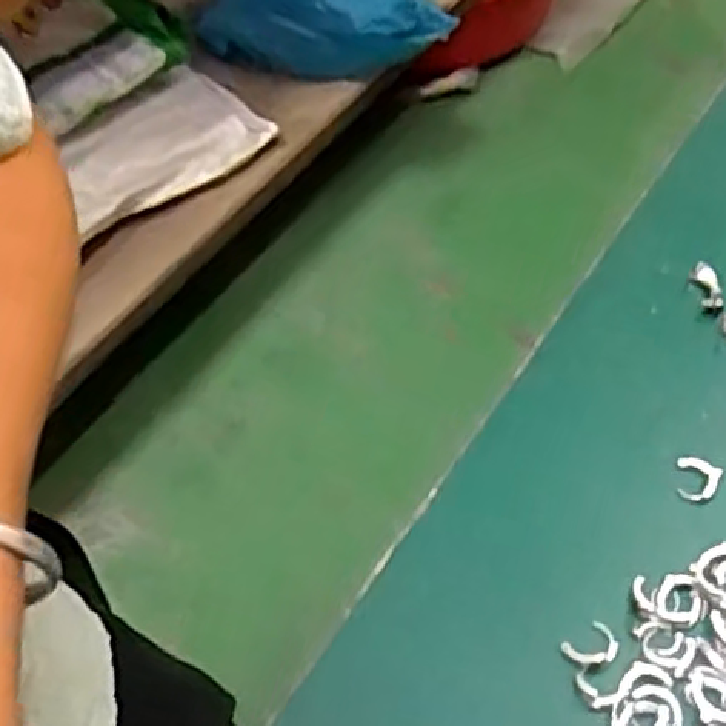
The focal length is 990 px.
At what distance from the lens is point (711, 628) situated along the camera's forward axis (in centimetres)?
25.6

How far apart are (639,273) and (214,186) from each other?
2.717ft

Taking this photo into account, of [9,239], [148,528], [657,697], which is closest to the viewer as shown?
[657,697]

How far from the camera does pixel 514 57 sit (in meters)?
1.479

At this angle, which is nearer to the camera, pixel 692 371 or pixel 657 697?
pixel 657 697

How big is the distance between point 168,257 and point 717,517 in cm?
90.3

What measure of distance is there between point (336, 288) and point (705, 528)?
106.9 centimetres

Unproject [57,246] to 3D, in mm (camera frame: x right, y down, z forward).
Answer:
(-99, -37, 343)

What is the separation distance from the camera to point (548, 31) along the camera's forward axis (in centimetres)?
149.4

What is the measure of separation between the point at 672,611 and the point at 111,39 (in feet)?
3.357

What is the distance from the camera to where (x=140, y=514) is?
118.4cm

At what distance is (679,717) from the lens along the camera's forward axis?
0.244 metres

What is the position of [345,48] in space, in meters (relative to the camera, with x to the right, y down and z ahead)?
(-0.015, -0.351, 1.156)

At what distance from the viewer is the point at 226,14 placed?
1.228 meters

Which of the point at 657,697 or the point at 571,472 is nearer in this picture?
the point at 657,697

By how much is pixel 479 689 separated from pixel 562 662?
0.077 ft

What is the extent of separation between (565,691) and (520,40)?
4.476 ft

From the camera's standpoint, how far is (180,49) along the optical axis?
1.189m

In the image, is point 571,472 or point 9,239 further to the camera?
point 9,239

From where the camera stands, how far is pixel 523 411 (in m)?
0.308

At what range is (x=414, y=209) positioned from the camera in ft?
4.516

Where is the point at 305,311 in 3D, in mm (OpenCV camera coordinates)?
(-71, -65, 1317)

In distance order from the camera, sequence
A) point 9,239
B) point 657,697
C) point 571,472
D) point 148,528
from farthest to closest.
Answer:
point 148,528 → point 9,239 → point 571,472 → point 657,697
